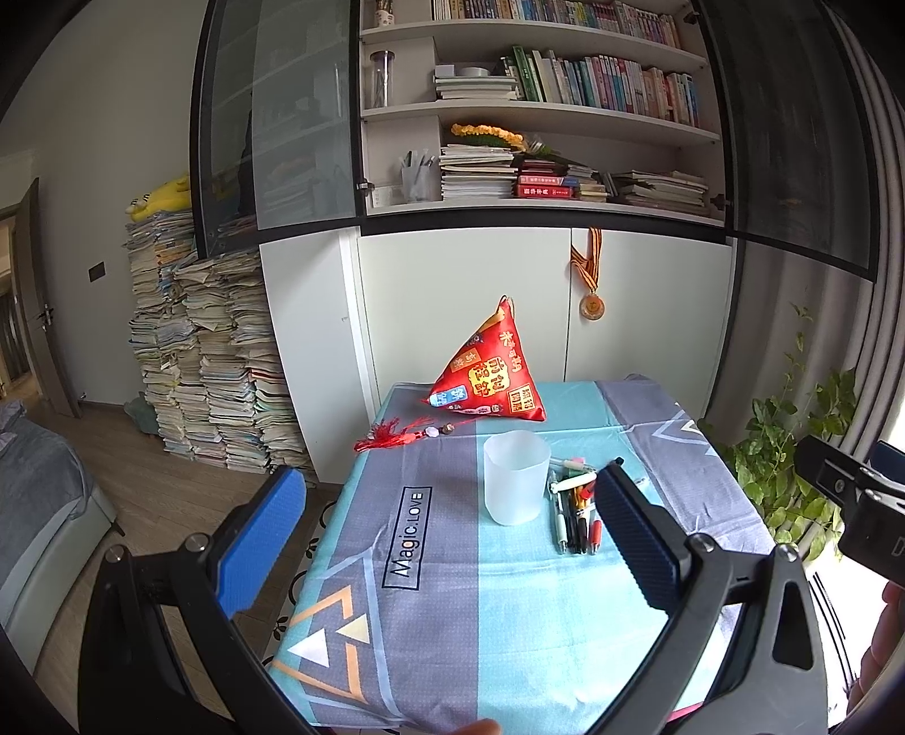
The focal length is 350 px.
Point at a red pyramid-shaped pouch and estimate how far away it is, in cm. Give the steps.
Position in the image: (488, 379)
Edge pixels: (433, 385), (524, 358)
Span in the image = √((524 - 433)² + (385 - 358)²) = 95 px
Real span ≈ 15.6 cm
Distance from the camera = focal length · real span / span in the image = 350 · 15.6 / 95 = 57.5 cm
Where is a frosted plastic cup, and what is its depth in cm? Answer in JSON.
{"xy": [516, 458], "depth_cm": 40.1}
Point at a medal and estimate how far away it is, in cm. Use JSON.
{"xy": [592, 307], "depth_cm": 81.9}
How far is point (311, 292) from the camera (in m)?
0.791
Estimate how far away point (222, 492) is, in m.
1.077
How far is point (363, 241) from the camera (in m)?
0.796
